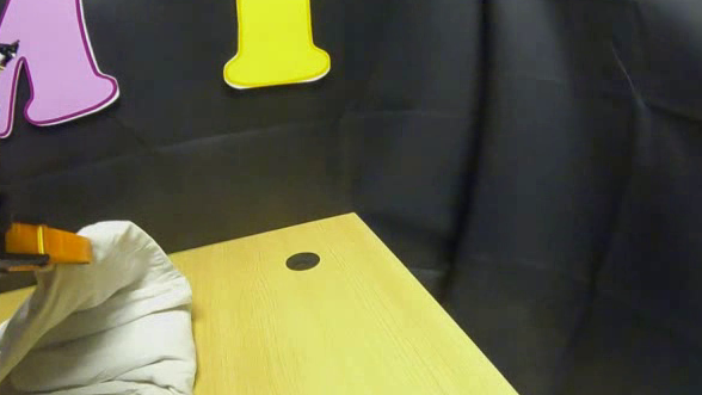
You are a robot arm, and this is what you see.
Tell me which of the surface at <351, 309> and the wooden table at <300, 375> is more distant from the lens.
The surface at <351, 309>.
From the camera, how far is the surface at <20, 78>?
Roughly 37.2 cm.
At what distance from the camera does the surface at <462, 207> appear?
Roughly 71.5 cm.
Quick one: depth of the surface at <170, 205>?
Roughly 58.2 cm.
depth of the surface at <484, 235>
Roughly 67.4 cm.
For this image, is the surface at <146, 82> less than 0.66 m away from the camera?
Yes.
